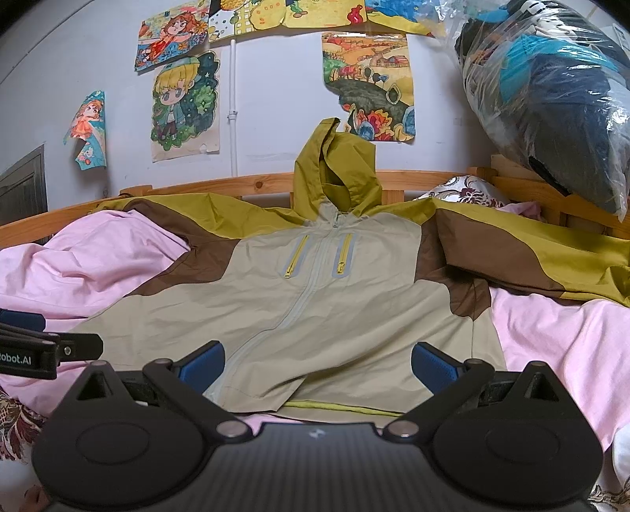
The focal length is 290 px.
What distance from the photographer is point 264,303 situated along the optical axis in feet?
1.449

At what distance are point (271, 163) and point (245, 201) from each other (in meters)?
0.136

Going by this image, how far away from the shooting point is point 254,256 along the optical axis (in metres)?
0.585

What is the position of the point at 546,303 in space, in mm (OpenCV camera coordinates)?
(268, 35, 267)

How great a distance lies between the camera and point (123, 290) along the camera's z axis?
430 mm

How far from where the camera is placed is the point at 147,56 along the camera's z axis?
0.696m

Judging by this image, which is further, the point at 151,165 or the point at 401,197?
the point at 151,165

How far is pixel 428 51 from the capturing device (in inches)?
25.15

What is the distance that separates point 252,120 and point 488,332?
2.666 ft

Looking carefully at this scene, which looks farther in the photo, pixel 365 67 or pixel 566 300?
pixel 365 67

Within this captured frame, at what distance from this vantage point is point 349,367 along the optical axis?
0.272 meters

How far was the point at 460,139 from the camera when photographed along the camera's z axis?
72.0cm

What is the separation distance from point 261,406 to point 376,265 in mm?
353

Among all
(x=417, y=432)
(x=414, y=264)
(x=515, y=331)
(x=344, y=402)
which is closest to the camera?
(x=417, y=432)

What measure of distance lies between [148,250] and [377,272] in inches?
17.74

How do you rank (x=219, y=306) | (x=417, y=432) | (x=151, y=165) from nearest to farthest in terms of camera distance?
(x=417, y=432) → (x=219, y=306) → (x=151, y=165)

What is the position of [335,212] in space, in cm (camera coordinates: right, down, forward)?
(4.3, -15.3, 71.8)

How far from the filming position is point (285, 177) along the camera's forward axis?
0.747 metres

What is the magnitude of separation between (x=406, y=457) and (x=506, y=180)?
29.18 inches

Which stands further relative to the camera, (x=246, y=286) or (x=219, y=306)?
(x=246, y=286)

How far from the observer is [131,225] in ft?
1.713

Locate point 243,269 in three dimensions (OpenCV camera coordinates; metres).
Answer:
(-0.145, -0.009, 0.553)

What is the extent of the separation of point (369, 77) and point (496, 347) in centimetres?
77.6
